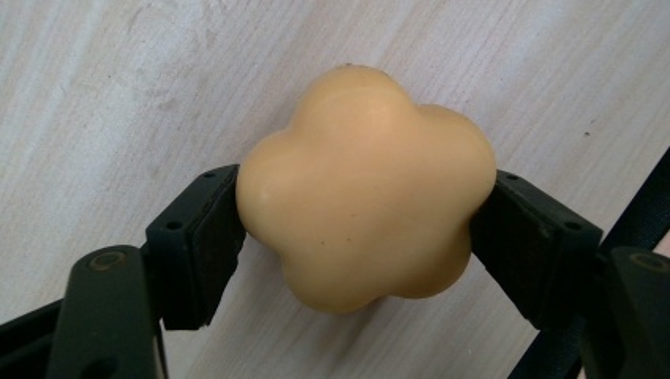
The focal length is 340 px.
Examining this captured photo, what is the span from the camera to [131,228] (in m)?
0.115

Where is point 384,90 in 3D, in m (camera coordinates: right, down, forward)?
(0.011, -0.022, 0.075)

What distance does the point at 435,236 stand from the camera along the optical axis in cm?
7.9

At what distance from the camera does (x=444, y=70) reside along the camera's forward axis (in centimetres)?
11.5

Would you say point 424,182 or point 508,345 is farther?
point 508,345

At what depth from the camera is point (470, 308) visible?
12.6 centimetres

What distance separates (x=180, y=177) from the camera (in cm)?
11.4

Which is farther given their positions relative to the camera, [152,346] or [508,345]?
[508,345]

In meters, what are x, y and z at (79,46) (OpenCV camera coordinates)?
(-0.081, -0.045, 0.107)

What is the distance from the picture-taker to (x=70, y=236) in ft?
0.375

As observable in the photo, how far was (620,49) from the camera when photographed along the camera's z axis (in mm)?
118

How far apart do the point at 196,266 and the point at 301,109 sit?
1.58 inches

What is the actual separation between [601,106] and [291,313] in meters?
0.132

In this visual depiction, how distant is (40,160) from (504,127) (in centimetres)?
15.6

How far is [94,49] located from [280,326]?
0.110 meters

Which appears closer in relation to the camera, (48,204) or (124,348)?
(124,348)

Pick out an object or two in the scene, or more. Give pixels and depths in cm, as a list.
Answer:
- flower-shaped soap (364, 188): 7.3 cm

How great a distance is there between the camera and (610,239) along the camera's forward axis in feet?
0.420
